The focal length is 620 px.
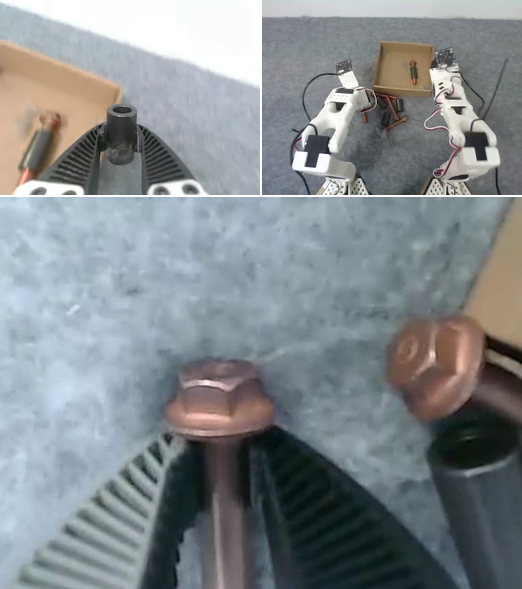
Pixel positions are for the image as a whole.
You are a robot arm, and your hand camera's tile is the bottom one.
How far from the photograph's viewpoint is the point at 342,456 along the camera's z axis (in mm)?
125

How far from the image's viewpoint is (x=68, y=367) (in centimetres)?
11.2

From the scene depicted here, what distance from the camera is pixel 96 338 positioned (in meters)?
0.111

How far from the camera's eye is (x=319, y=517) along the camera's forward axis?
100 millimetres

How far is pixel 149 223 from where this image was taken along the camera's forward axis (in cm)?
10.8

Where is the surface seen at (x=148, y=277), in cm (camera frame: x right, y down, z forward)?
(-2.0, -2.1, 11.0)

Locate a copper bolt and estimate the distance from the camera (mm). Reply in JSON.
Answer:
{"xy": [226, 515], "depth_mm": 117}

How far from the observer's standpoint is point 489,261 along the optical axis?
0.117 m

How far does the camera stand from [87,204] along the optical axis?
0.346 ft

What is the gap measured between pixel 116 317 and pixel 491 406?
0.241 ft

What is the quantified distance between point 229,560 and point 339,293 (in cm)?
5.5

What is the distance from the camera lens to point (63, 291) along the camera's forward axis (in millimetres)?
108

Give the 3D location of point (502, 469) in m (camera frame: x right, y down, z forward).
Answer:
(0.045, 0.014, 0.115)

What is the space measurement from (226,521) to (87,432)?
0.031m
